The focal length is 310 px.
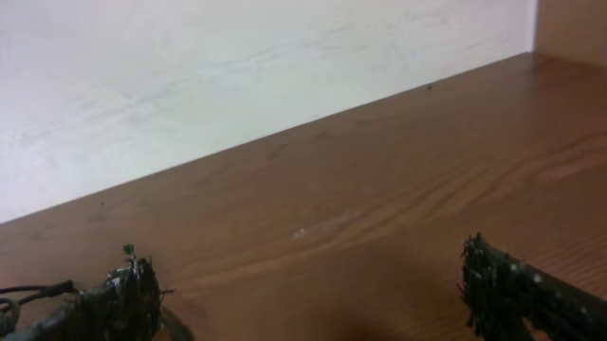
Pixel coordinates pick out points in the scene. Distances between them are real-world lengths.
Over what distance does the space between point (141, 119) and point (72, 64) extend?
13.1 cm

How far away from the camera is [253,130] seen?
1.970 ft

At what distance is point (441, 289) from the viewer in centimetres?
24.9

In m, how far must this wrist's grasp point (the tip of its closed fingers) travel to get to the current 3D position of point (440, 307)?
0.194

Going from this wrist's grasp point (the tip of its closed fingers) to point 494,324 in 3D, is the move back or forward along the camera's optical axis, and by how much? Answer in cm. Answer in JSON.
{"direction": "back", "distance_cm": 2.2}

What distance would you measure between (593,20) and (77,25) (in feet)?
2.666

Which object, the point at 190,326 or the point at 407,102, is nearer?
the point at 190,326

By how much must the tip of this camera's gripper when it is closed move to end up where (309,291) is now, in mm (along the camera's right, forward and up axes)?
(8, 190, -78)

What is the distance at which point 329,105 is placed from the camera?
0.600m

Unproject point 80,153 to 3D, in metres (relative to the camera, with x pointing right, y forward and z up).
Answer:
(-0.413, 0.571, 0.029)

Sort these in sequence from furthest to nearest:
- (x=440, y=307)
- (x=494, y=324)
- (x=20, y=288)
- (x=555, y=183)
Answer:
(x=20, y=288)
(x=555, y=183)
(x=440, y=307)
(x=494, y=324)

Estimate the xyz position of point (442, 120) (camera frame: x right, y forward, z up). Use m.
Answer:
(0.220, 0.475, 0.075)

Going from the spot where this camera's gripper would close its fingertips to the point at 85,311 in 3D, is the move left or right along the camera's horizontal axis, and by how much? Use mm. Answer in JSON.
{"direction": "left", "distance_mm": 48}

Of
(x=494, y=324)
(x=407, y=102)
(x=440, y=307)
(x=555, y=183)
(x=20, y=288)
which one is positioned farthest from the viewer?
(x=407, y=102)

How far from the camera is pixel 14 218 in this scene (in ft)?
2.018

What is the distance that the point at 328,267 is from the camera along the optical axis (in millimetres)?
301

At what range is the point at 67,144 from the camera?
56.0 cm

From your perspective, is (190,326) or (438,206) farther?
(438,206)

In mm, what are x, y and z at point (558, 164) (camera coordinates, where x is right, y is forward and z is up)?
(279, 330, 5)

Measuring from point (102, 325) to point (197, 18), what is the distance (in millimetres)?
520

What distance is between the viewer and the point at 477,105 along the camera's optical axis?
1.591 feet

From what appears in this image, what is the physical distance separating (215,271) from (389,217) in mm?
200

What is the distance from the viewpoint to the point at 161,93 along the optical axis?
0.541 metres

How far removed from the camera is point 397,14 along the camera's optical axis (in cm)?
53.8

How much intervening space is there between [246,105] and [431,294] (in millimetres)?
445

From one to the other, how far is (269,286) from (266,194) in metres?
0.158

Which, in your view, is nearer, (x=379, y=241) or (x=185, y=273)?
(x=379, y=241)
